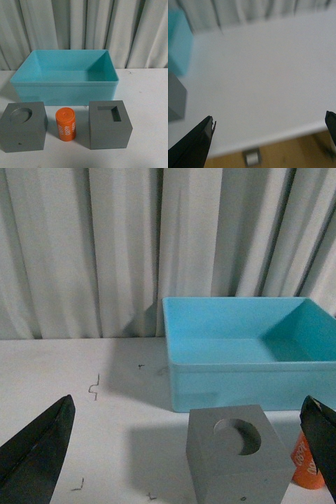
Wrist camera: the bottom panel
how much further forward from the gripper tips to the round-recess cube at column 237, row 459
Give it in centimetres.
10.5 centimetres
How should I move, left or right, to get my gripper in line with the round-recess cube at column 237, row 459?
right
